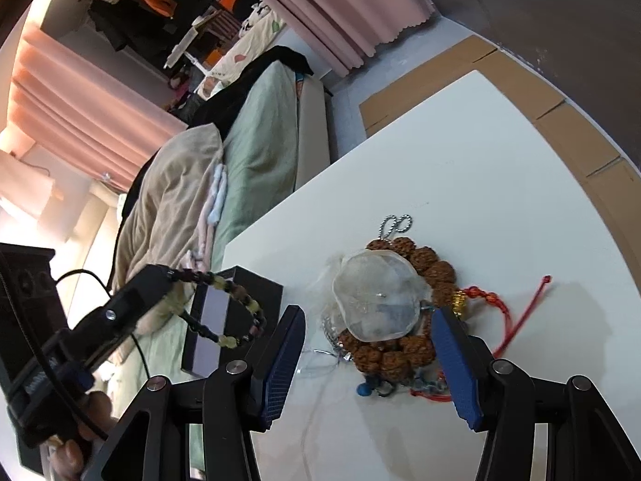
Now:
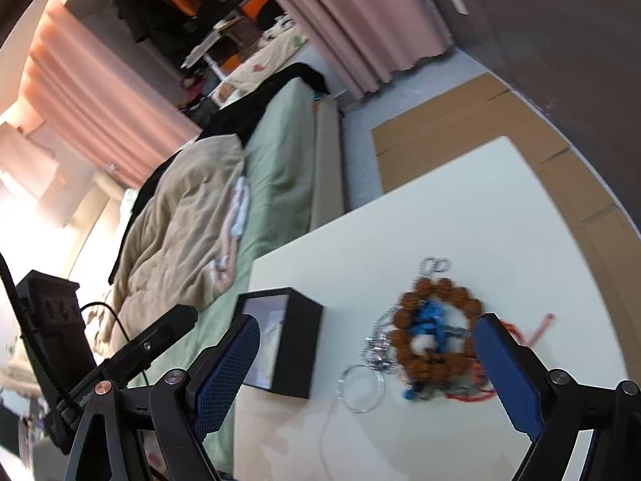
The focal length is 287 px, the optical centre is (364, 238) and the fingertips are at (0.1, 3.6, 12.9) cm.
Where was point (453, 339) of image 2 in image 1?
[414, 316]
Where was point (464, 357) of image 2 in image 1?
[425, 341]
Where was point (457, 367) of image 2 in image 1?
[418, 354]
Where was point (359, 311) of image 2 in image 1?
[316, 287]
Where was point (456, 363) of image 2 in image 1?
[416, 350]
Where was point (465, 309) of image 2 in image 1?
[430, 276]
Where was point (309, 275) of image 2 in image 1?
[272, 255]
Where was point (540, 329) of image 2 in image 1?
[536, 296]
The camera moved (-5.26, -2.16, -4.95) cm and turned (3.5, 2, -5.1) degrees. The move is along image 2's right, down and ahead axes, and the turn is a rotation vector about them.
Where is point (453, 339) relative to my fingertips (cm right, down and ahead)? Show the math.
In image 1: (414, 316)
Lens distortion: too large to triangulate
Estimated depth: about 22.3 cm
Right of the camera: about 7.5 cm
Down from the camera: about 8.5 cm
Offset = (right, down, depth) - fingertips = (7.5, 8.5, 22.3) - (0.1, 3.6, 12.9) = (7.4, 4.9, 9.4) cm
Is that point where the fingertips would close? no
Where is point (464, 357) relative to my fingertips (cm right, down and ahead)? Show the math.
In image 1: (425, 341)
Lens distortion: too large to triangulate
Estimated depth: about 19.7 cm
Right of the camera: about 7.7 cm
Down from the camera: about 9.1 cm
Offset = (right, down, depth) - fingertips = (7.7, 9.1, 19.7) - (0.1, 3.6, 12.9) = (7.6, 5.5, 6.8) cm
Is that point where the fingertips would close? no
